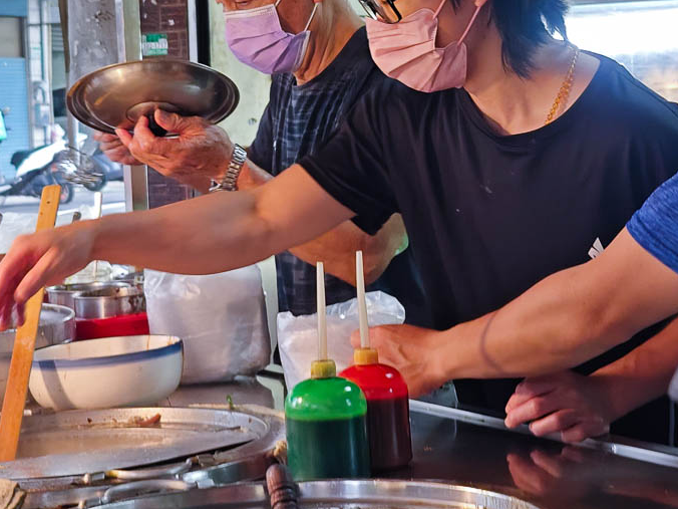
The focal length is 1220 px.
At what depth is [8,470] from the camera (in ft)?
6.21

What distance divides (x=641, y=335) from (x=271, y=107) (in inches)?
61.1

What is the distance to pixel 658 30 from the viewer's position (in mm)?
5944

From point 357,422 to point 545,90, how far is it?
35.4 inches

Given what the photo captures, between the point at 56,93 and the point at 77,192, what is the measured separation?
9.68ft

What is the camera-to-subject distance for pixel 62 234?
2.16 m

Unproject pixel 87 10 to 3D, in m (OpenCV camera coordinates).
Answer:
(-0.92, -0.89, 4.48)

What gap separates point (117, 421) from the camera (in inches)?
88.9

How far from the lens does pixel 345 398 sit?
175 centimetres

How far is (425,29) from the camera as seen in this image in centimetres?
240

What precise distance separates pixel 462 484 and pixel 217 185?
65.9 inches

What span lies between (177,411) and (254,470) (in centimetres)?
41

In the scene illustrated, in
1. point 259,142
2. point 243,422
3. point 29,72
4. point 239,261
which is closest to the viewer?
point 243,422

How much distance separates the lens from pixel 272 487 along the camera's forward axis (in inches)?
64.2

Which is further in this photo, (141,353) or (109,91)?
(109,91)

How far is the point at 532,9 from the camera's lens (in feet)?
7.91

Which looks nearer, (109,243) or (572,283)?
(572,283)

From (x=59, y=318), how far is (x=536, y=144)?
105cm

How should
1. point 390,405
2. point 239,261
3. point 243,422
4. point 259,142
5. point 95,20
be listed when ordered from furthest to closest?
1. point 95,20
2. point 259,142
3. point 239,261
4. point 243,422
5. point 390,405

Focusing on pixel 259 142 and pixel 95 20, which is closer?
pixel 259 142

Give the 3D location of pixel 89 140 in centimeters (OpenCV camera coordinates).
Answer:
(-104, -48, 513)

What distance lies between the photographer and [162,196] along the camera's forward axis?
15.8ft

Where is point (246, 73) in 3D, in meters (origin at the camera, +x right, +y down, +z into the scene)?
(-0.39, -0.75, 5.07)
